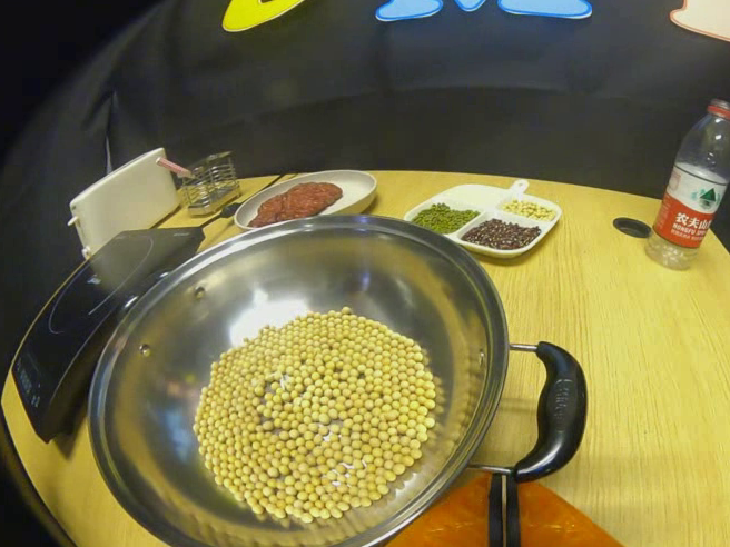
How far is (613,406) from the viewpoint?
176 mm

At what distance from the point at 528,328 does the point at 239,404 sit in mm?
231

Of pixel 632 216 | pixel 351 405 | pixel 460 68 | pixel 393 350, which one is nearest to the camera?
pixel 351 405

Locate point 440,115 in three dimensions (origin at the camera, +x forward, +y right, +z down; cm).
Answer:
(58.0, 10.4, -32.4)

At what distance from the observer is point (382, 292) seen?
10.83 inches

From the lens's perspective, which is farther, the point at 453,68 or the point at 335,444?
the point at 453,68

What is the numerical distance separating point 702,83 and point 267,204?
73.1cm

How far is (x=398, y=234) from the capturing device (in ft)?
0.884

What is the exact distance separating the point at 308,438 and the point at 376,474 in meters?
0.050

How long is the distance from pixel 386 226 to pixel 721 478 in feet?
1.040

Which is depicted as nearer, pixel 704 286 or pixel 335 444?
pixel 335 444

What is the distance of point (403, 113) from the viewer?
23.88 inches

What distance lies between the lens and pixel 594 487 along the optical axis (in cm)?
13.4

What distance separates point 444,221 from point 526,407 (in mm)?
280

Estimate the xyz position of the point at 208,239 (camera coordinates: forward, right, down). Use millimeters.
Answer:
(528, -253, -67)

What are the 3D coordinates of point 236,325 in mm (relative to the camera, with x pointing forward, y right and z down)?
(289, -112, 43)

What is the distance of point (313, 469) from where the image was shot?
0.176 meters

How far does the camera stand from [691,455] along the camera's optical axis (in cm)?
12.2

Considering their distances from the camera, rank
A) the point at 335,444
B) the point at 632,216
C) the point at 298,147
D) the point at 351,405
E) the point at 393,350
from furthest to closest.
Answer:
the point at 298,147 → the point at 632,216 → the point at 393,350 → the point at 351,405 → the point at 335,444

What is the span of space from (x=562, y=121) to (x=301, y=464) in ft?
2.049

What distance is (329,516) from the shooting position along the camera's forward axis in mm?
149

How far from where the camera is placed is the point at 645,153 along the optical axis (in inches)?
17.27

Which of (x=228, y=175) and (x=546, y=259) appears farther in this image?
(x=228, y=175)
